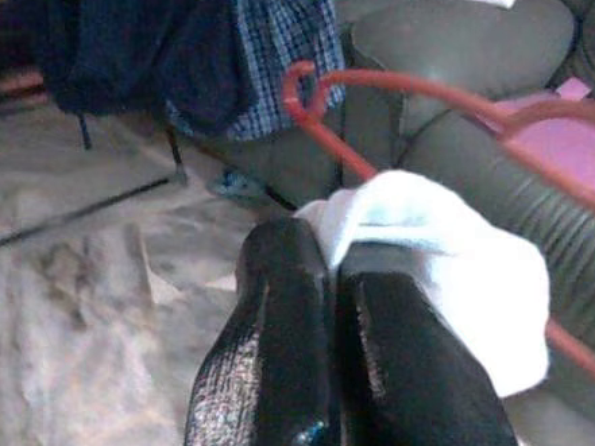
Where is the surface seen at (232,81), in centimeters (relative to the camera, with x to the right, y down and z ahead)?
(-10.3, -22.5, 85.4)

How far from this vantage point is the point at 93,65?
77.5 centimetres

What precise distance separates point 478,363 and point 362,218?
31 mm

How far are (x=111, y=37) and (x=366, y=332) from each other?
2.649 feet

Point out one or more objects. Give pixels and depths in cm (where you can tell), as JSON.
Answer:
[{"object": "clothes rack", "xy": [78, 212]}, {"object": "white cloth", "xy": [441, 259], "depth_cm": 9.4}]

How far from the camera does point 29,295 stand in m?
1.090

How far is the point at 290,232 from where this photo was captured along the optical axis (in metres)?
0.086

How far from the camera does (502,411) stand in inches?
2.46

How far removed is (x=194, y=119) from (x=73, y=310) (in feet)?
1.584

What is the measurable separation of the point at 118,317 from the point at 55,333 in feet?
0.381

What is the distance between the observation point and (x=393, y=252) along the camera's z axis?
8.9cm

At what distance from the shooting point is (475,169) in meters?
0.872

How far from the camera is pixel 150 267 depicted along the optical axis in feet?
3.861

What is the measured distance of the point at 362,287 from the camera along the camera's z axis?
0.073 m

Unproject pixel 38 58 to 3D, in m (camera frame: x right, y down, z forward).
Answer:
(-0.397, -0.252, 0.814)

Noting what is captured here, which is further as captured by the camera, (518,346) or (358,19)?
(358,19)

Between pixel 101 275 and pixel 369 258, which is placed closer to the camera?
pixel 369 258

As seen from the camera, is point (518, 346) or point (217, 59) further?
point (217, 59)
